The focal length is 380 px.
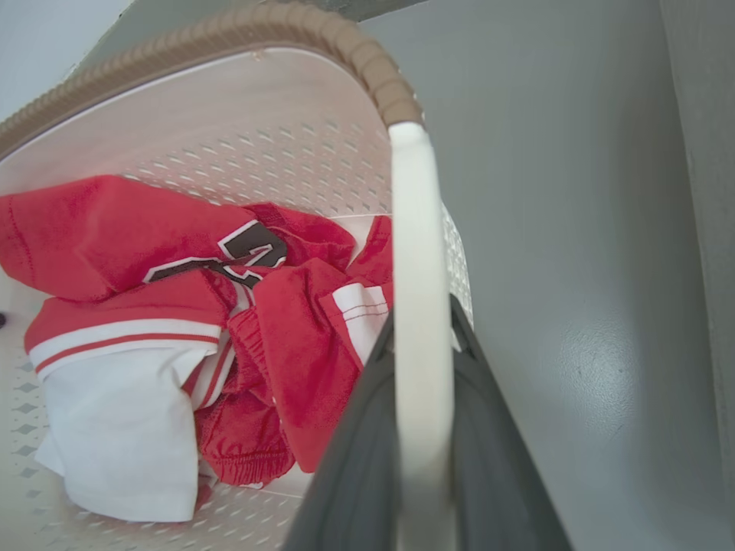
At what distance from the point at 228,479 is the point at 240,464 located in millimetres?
12

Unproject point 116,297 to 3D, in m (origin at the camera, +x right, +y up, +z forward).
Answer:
(-0.136, -0.012, 0.218)

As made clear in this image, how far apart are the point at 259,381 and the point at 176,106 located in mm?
149

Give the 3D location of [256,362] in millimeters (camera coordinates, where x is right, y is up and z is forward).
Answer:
(-60, -48, 214)

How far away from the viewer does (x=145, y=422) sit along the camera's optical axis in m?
0.218

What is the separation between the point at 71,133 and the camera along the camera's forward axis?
170mm

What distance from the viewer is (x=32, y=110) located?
0.528 feet

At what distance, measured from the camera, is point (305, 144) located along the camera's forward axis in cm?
17.6

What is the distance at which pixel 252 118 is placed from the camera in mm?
162

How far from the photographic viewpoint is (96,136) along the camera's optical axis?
17.2cm

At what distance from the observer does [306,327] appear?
0.206 meters

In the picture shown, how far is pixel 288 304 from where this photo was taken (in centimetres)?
20.5

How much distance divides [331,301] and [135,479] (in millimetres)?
154

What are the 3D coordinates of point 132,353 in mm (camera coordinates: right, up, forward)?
(-125, -42, 213)

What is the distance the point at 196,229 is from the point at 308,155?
75 millimetres

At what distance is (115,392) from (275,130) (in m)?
0.164

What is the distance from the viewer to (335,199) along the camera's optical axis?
0.221 meters

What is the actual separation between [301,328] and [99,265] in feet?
0.341
